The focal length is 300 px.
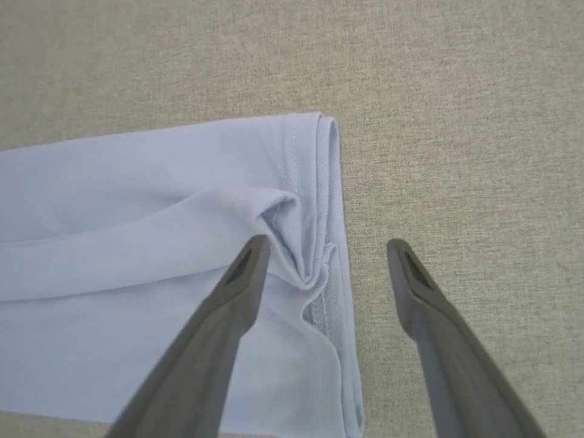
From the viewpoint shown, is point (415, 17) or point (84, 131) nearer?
point (415, 17)

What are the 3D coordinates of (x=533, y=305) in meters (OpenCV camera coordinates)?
(0.109, 0.039, 0.125)

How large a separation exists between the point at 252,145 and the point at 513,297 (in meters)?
0.141

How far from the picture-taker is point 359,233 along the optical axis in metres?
0.142

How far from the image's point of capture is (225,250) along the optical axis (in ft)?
0.480

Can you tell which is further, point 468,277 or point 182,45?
point 182,45

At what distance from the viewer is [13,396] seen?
0.183 metres

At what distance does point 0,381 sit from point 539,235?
12.24 inches

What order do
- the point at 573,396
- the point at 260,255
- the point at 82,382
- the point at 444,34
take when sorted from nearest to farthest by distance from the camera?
the point at 260,255
the point at 573,396
the point at 444,34
the point at 82,382

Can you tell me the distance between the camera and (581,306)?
0.121 metres

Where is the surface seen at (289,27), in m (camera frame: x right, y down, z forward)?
(-0.001, -0.107, 0.165)

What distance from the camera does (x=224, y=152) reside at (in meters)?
0.155

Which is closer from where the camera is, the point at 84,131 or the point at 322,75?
the point at 322,75

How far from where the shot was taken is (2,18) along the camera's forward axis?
0.228m

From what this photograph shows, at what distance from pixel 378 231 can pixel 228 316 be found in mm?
87

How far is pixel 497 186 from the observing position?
134mm

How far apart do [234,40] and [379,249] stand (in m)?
0.141

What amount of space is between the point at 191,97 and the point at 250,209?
83mm

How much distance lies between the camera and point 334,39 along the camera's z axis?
6.20 inches

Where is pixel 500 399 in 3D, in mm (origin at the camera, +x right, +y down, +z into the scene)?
(39, 34, 52)

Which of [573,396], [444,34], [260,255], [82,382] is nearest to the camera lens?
[260,255]

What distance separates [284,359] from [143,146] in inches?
5.25

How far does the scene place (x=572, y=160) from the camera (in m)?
0.129
